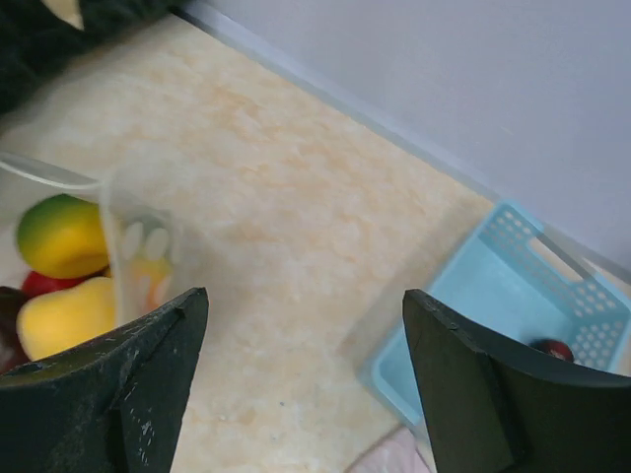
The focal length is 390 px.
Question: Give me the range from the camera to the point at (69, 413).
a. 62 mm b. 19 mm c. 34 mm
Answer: a. 62 mm

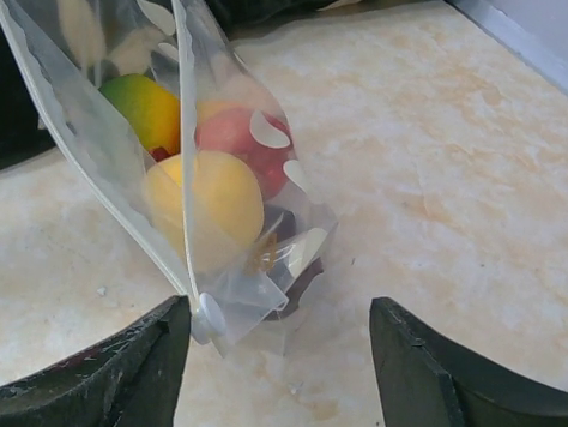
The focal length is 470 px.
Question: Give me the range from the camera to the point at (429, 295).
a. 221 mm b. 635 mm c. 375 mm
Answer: c. 375 mm

